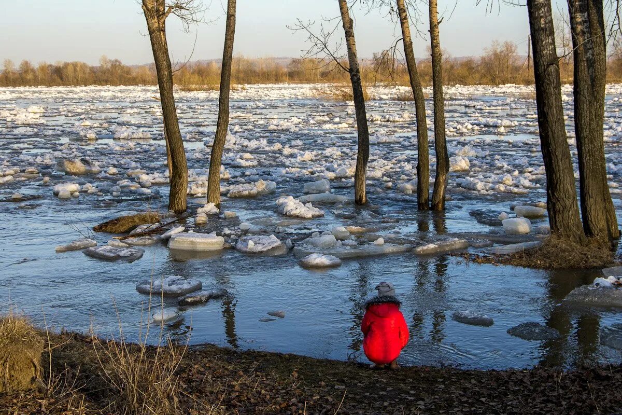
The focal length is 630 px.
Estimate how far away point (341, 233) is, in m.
9.969
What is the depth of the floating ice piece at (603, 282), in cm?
681.2
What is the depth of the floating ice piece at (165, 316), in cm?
644.9
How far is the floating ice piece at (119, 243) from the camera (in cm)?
958.6
